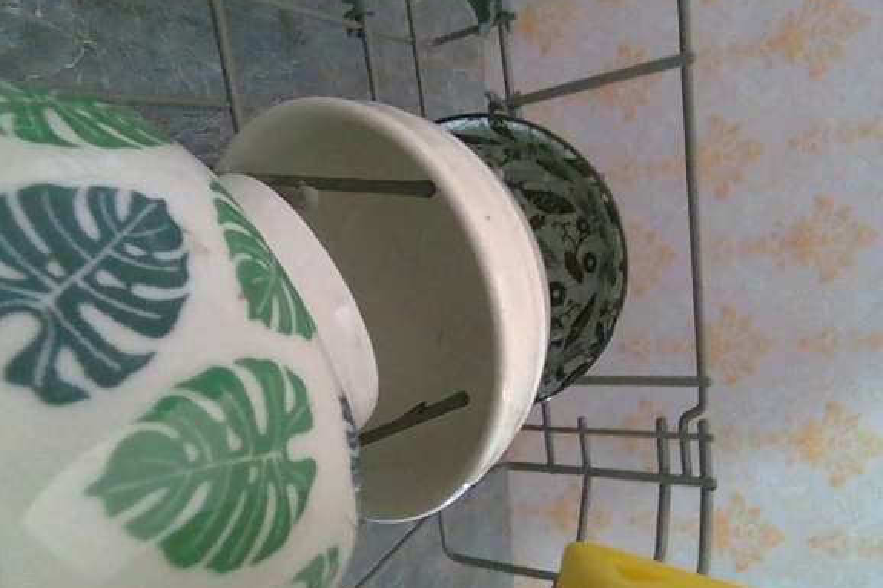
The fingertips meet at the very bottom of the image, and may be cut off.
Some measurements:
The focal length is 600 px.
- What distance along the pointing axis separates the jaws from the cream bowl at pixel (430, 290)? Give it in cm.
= 6.0
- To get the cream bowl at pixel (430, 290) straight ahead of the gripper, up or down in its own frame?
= up
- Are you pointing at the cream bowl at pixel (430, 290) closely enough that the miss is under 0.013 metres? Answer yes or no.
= No.
